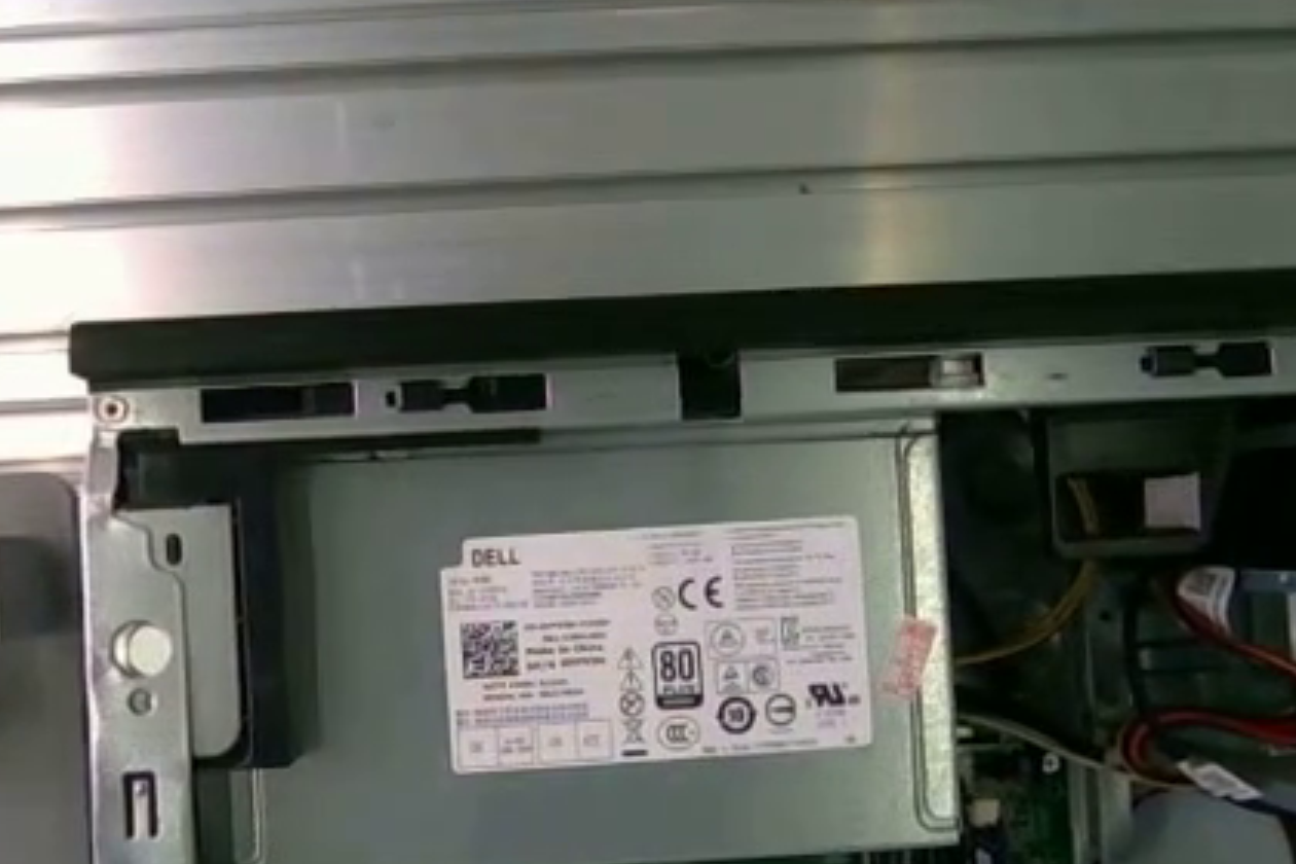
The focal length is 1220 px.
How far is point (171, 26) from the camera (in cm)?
38.3
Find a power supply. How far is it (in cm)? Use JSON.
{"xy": [597, 680], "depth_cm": 22.2}
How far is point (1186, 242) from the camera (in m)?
0.387
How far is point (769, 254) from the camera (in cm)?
38.5
